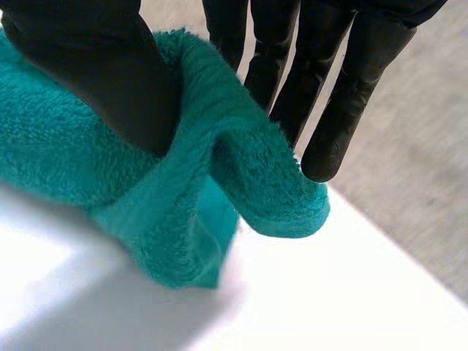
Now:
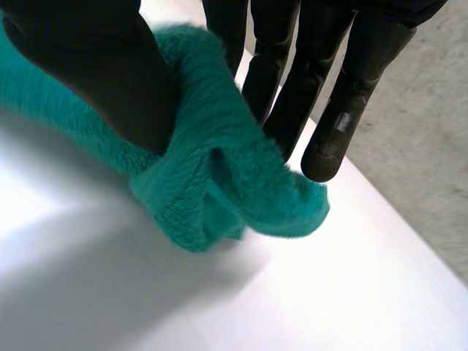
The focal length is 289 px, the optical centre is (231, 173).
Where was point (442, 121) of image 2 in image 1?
[407, 134]
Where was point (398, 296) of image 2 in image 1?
[394, 328]
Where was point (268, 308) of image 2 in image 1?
out of view
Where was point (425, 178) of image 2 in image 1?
[401, 191]
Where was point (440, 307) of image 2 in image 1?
[439, 330]
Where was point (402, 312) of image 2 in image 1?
[402, 348]
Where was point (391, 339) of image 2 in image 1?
out of view
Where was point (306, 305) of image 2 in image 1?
out of view
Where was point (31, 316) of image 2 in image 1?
out of view
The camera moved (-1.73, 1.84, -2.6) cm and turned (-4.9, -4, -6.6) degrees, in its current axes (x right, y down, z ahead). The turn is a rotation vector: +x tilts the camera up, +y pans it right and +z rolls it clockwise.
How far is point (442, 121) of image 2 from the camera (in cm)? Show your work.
Match in image 1: (407, 134)
Lens distortion: small
With the camera's turn undone = (407, 134) rotated by (4.9, 4, 6.6) degrees = (443, 129)
Disparity in y = 129 - 121 = 8 px, too small to triangulate
Depth by eye ≈ 52.2 cm
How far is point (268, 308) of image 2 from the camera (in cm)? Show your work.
Match in image 1: out of view, so can't triangulate
Depth by eye ≈ 22.1 cm
